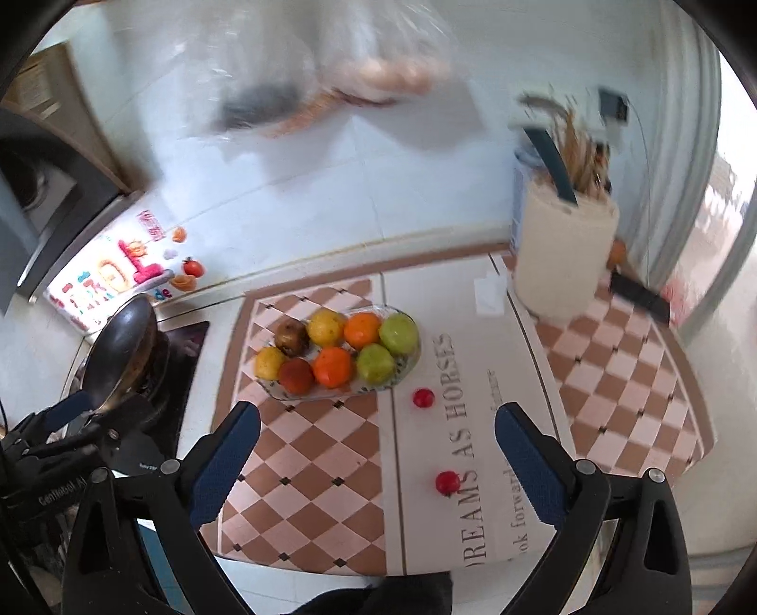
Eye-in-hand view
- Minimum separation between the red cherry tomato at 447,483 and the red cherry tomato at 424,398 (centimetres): 9.5 centimeters
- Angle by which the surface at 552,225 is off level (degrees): 89°
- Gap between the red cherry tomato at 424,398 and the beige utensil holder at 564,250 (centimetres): 21.7 centimeters
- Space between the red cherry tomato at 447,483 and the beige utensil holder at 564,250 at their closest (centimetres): 28.3 centimeters
